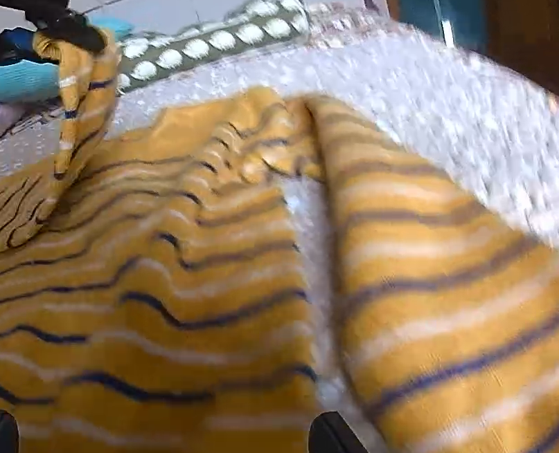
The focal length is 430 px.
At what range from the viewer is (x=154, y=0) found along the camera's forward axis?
191.2 cm

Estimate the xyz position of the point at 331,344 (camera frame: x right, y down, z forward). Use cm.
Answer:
(2.4, 5.0, 18.1)

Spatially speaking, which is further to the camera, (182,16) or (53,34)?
(182,16)

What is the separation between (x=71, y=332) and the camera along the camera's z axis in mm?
211

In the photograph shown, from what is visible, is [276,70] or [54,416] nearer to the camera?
[54,416]

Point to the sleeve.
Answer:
[88,113]

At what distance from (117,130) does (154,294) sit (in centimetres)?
39.3

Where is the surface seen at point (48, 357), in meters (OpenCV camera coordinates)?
(-0.122, 0.069, 0.196)

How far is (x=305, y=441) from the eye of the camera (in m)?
0.144

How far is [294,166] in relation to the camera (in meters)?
0.332

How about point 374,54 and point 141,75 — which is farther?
point 141,75

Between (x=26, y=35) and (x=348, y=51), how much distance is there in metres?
0.549

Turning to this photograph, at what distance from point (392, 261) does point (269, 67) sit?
20.10 inches

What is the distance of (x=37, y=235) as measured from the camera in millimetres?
319

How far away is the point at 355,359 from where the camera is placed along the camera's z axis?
0.172 meters

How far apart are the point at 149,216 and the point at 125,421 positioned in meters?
0.160

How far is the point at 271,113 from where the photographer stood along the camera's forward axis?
1.216 feet

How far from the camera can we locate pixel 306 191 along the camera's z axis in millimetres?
293
